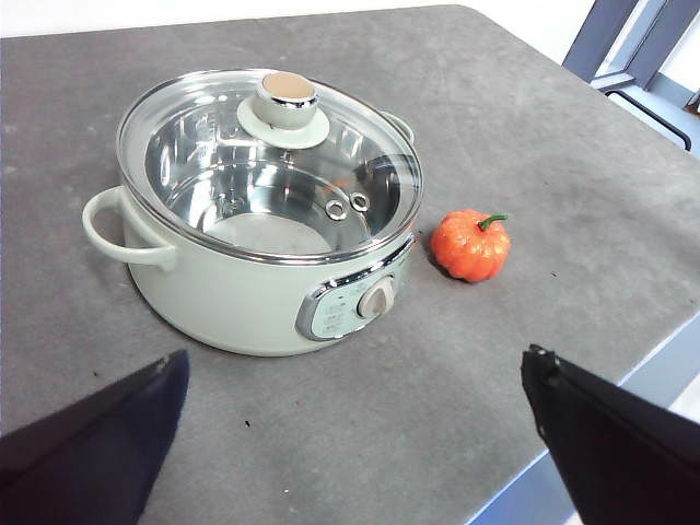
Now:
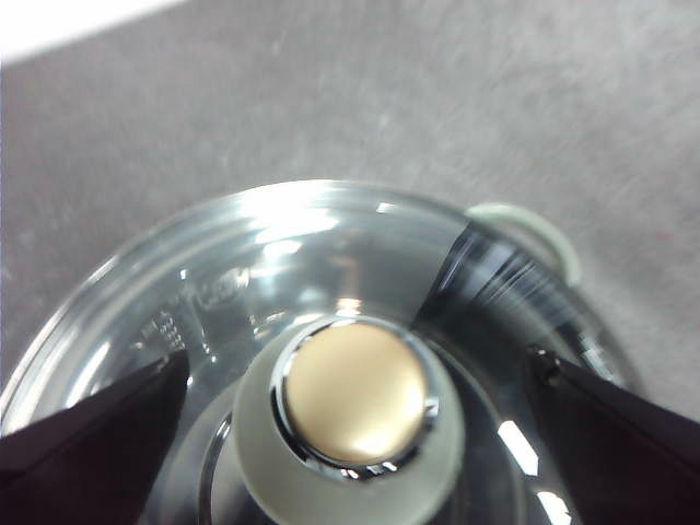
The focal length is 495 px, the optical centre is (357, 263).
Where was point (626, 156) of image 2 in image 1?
[495, 156]
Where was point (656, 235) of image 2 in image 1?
[501, 196]
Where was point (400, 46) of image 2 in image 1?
[366, 74]
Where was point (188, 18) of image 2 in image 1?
[228, 32]
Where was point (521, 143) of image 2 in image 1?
[430, 137]
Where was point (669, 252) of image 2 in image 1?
[506, 204]
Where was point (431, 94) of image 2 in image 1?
[379, 102]
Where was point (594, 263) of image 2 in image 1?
[457, 200]
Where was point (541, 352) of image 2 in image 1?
on the gripper
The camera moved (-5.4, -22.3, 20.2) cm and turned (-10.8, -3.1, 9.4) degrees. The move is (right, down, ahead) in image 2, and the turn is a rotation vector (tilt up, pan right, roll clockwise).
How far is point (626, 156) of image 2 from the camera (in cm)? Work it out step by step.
Same point in image 1: (495, 156)
Lens distortion: small
Corrected for the turn = (495, 156) rotated by (10.8, 3.1, -9.4) degrees = (505, 25)
Shift in y = 25 - 156 = -131 px
Pixels from centre = 25 - 263 = -238 px
Depth = (focal length × move down - pixels from centre × move ahead) / shift = (495 × (-22.3) - (-238) × 20.2) / (-131) = (-11038.5 - (-4807.6)) / (-131) = -6230.9 / (-131) = 47.6 cm
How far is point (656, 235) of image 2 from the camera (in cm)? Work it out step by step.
Same point in image 1: (501, 196)
Lens distortion: small
Corrected for the turn = (501, 196) rotated by (10.8, 3.1, -9.4) degrees = (517, 69)
Shift in y = 69 - 235 = -166 px
Pixels from centre = 69 - 263 = -194 px
Depth = (focal length × move down - pixels from centre × move ahead) / shift = (495 × (-22.3) - (-194) × 20.2) / (-166) = (-11038.5 - (-3918.8)) / (-166) = -7119.7 / (-166) = 42.9 cm
